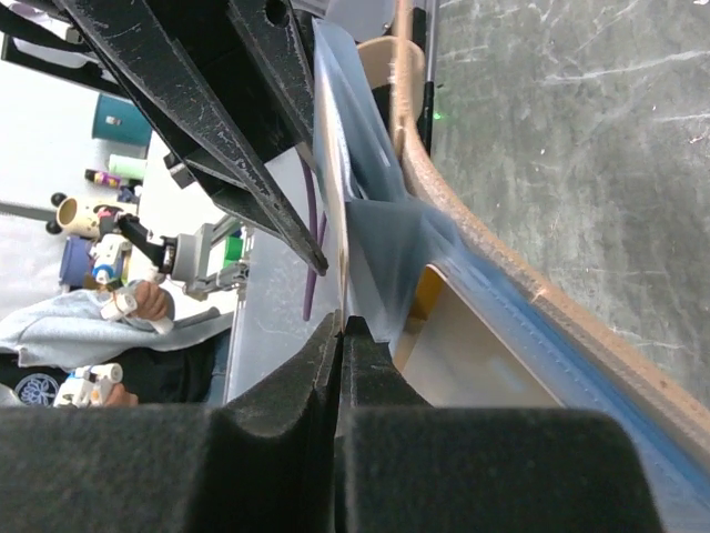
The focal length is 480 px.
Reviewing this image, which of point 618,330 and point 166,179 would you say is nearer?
point 618,330

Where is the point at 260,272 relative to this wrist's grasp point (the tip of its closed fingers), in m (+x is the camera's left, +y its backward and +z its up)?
(0.149, -0.625, 0.008)

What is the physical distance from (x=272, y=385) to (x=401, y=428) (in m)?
0.060

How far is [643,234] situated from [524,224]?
0.077 meters

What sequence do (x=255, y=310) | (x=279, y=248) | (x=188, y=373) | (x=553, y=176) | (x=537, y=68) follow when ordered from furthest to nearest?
(x=188, y=373) → (x=255, y=310) → (x=279, y=248) → (x=537, y=68) → (x=553, y=176)

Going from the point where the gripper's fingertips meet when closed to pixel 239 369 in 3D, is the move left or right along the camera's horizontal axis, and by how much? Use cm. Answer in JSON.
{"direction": "left", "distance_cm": 18.8}

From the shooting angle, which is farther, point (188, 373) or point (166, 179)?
point (166, 179)

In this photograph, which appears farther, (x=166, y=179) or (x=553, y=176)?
(x=166, y=179)

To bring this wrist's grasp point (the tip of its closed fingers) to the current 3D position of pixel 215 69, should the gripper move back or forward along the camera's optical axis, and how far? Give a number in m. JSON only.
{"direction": "forward", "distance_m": 0.033}

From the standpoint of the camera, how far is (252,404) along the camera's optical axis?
0.254ft

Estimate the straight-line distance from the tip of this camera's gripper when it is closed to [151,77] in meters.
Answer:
0.100

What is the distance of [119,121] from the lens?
7.994 ft

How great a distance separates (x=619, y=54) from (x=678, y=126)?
0.198ft

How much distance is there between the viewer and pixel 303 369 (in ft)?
0.319

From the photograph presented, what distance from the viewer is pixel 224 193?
20.5 cm

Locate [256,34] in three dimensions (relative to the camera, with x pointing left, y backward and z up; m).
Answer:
(0.034, -0.165, 0.079)

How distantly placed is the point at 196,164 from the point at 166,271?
95.3cm

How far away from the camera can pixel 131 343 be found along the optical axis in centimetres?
110.9

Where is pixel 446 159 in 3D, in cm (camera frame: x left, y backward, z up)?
(-7.3, -38.2, 8.5)

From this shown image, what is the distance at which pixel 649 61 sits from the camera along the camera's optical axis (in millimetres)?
237

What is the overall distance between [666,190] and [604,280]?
0.051m

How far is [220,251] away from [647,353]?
0.899 m

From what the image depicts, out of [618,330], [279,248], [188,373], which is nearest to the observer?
[618,330]

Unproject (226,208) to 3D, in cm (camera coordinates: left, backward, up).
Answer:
(5.4, -20.5, 2.5)

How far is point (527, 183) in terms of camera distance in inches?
11.73

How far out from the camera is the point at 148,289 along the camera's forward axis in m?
1.083

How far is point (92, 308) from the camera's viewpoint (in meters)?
1.132
